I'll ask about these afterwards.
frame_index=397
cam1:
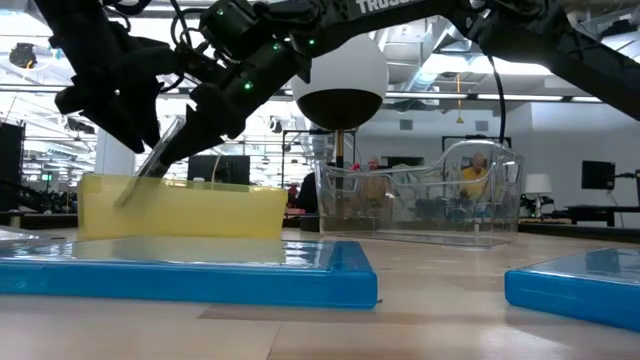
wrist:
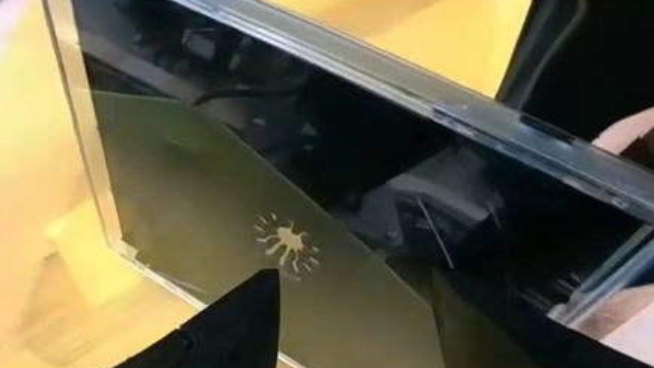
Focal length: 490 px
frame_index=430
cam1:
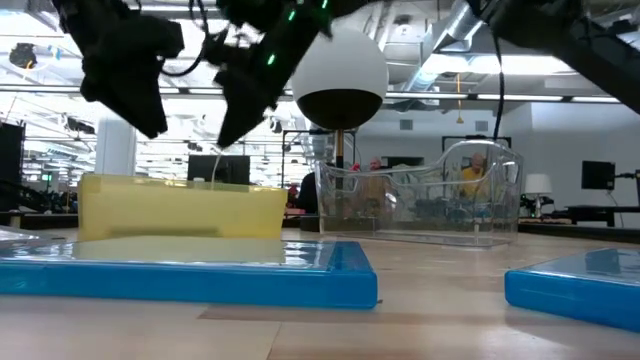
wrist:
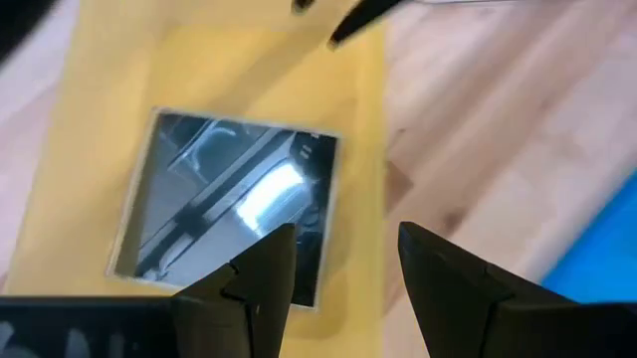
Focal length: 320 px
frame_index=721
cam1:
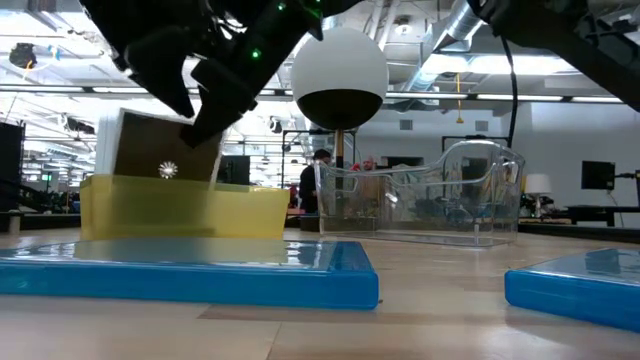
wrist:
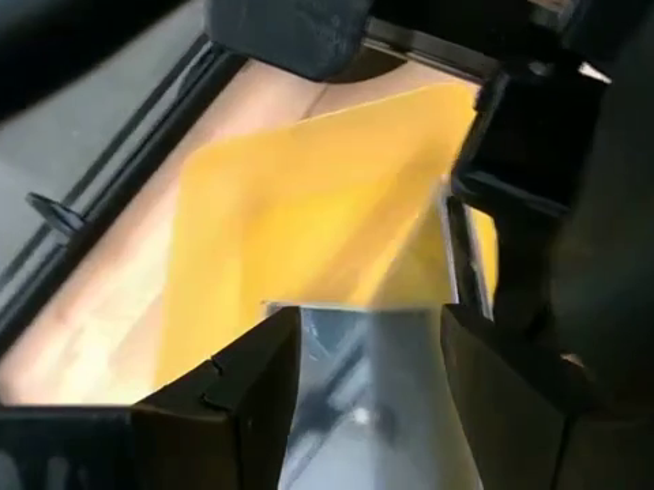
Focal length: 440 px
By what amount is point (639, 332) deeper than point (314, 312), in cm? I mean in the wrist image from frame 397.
7.6 centimeters
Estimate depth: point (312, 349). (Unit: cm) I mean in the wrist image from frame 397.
15.7 centimeters
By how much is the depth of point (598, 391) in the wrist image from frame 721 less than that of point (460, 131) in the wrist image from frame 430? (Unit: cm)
18.7 centimeters
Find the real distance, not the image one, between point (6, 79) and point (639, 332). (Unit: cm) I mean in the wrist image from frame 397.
31.6 centimeters
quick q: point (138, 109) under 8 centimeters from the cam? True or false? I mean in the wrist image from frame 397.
false
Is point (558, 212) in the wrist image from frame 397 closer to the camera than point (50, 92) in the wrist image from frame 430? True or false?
true
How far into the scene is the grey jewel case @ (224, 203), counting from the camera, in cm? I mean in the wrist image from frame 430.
23.3 centimeters
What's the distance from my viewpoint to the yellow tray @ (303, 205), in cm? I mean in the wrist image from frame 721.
31.0 centimeters
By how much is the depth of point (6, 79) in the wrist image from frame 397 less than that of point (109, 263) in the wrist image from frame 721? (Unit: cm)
12.8 centimeters
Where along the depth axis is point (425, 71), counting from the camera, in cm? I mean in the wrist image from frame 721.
31.2 centimeters
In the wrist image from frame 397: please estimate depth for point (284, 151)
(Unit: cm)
10.8 centimeters
